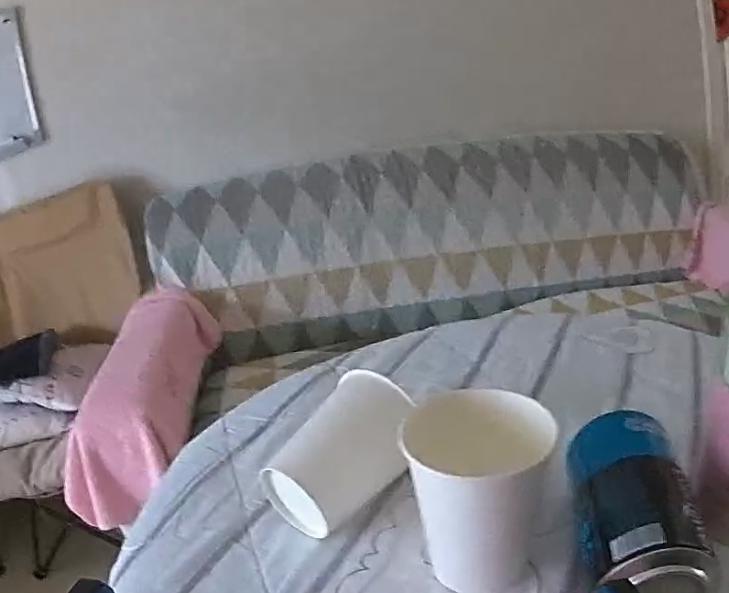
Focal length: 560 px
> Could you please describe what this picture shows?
Two white cups, one upright and one on its side, are on a covered table beside a blue and black can, with a patterned sofa and pink cloth behind.
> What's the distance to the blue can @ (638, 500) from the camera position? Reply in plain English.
It's roughly 0.22 m from the lens.
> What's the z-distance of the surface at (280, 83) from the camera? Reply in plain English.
Around 1.44 m.
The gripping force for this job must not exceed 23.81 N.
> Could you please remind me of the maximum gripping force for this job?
The maximum gripping force is 23.81 N.
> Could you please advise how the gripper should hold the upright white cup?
Gently, keeping it level
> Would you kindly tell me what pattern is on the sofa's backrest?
Rows of diamonds and triangles
